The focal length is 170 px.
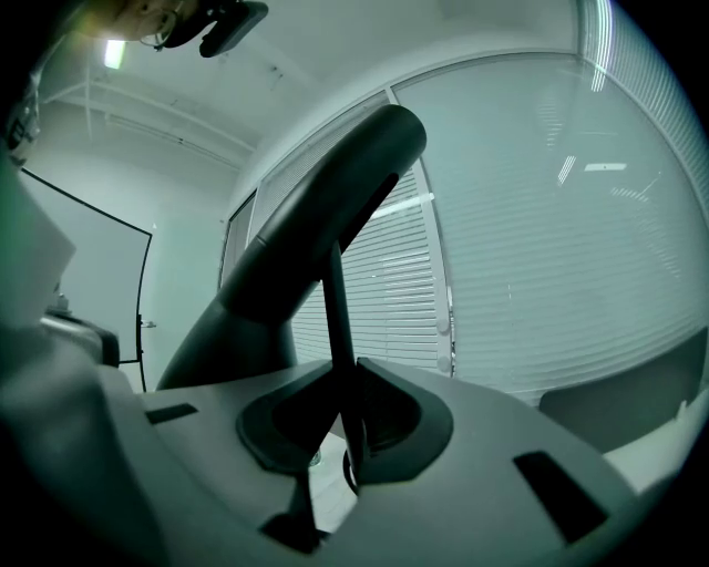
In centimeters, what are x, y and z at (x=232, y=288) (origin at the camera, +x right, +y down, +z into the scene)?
(-7.9, 0.6, 9.4)

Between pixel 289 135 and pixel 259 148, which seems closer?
pixel 289 135

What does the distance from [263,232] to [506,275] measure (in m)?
0.478

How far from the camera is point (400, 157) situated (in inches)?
4.19

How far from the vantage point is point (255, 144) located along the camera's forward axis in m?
1.914

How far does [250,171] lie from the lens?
160.7 cm

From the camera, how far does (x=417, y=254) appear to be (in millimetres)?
472

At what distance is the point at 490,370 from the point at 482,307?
155 mm

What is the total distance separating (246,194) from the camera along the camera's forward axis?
1.451 metres

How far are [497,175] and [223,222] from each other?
261.5 cm

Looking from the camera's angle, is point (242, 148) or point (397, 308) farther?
point (242, 148)

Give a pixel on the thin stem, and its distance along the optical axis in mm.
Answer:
[335,322], 100 mm

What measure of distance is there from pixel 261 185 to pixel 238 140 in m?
1.520

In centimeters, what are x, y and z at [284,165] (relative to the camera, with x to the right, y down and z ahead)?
(-56.6, -91.1, 112.6)

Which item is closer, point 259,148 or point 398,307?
point 398,307

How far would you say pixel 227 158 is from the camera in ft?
6.071

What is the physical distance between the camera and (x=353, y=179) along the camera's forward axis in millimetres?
99

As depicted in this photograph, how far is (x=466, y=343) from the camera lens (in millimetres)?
350
